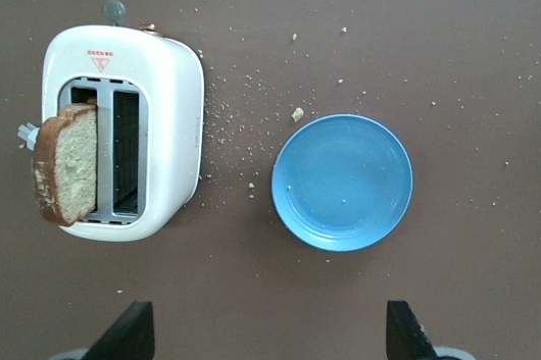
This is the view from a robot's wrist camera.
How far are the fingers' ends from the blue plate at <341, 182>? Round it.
41 cm
